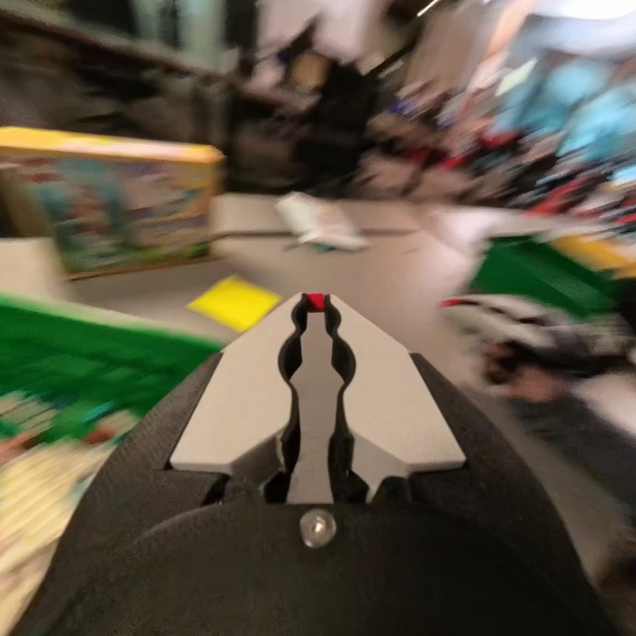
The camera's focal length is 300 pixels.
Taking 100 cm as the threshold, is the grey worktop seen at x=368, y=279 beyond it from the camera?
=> no
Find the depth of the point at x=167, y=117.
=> around 261.5 cm
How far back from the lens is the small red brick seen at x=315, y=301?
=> around 13.9 cm
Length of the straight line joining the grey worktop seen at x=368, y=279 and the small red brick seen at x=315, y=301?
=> around 41.1 cm
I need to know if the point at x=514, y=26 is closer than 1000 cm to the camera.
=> yes
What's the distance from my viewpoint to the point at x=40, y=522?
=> around 17.4 cm
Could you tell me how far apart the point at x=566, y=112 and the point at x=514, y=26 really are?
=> around 163.7 cm
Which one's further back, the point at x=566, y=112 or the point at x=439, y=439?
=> the point at x=566, y=112
